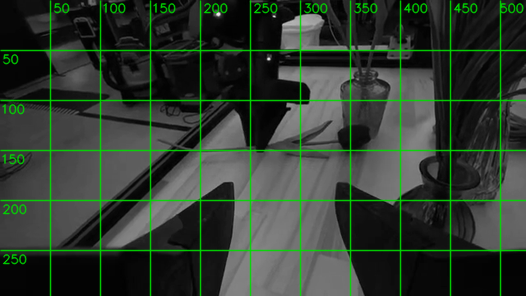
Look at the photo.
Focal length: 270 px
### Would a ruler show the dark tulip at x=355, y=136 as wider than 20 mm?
Yes

